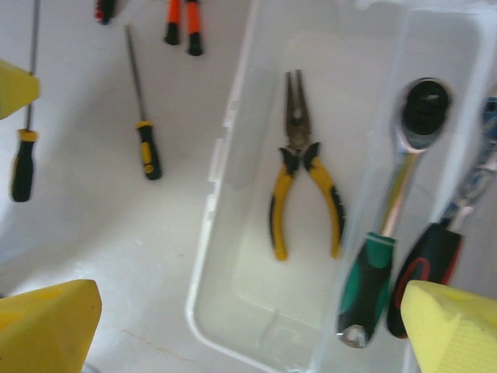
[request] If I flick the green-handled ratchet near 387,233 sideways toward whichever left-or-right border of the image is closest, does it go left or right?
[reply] right
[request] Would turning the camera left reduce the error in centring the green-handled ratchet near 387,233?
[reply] no
